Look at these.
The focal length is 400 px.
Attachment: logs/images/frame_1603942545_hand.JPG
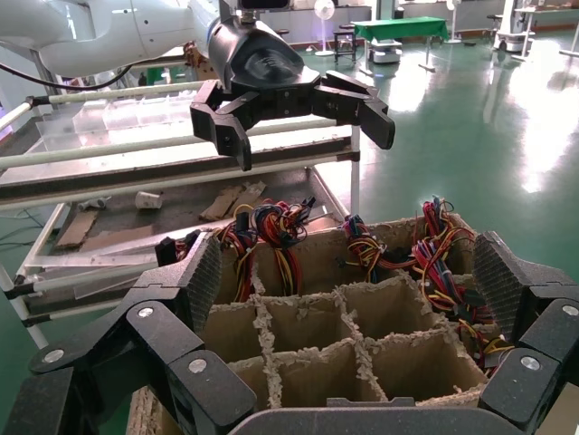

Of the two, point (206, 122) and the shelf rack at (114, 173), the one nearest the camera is point (206, 122).
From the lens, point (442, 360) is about 40 cm away.
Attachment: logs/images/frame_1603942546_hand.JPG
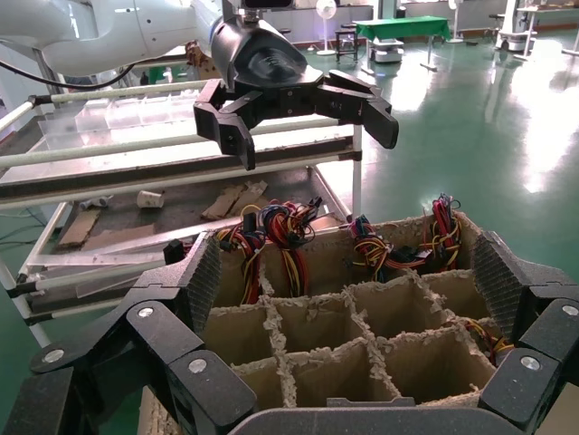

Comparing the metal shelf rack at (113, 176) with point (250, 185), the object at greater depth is point (250, 185).
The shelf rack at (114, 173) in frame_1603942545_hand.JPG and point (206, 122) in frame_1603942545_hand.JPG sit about 82 cm from each other.
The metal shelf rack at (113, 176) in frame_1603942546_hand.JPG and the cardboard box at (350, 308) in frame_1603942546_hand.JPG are 85 cm apart.
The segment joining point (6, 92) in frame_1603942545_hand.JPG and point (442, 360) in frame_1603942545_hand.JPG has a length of 241 cm.
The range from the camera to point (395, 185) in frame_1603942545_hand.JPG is 251 cm.
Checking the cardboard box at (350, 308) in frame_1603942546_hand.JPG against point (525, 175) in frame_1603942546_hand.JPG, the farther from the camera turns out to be point (525, 175) in frame_1603942546_hand.JPG.
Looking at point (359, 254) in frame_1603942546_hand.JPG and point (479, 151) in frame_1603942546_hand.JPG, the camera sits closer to point (359, 254) in frame_1603942546_hand.JPG.
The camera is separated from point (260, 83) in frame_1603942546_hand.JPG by 34 cm.
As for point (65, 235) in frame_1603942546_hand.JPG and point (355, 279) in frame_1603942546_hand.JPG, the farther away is point (65, 235) in frame_1603942546_hand.JPG.
